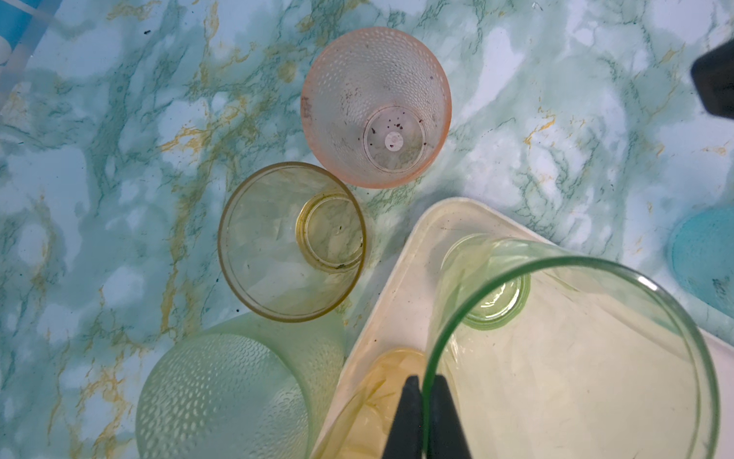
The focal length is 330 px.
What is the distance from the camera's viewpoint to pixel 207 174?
26.1 cm

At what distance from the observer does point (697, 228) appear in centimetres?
18.0

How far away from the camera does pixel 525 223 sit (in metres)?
0.220

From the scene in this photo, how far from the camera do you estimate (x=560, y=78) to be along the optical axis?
0.209 m

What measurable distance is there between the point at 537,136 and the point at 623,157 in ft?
0.205

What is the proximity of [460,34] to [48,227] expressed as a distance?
33.1 centimetres

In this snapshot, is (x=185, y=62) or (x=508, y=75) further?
(x=185, y=62)

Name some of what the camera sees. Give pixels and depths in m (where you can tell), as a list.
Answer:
- pink tumbler [376, 106]
- dimpled pale green tumbler [224, 419]: 0.160 m
- short yellow tumbler [290, 240]
- tall green tumbler [569, 390]

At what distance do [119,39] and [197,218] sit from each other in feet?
0.452

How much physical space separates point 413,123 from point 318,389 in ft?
0.412

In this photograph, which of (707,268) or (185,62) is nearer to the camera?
(707,268)

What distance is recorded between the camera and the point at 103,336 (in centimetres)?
28.0

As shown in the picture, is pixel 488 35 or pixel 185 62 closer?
pixel 488 35

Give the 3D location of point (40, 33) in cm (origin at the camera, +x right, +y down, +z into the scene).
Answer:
(-24.0, -13.8, 27.9)

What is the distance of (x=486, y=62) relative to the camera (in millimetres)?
219

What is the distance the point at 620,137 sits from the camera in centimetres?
20.4

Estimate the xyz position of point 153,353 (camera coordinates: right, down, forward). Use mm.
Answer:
(-153, 83, 274)

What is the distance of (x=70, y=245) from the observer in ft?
0.924
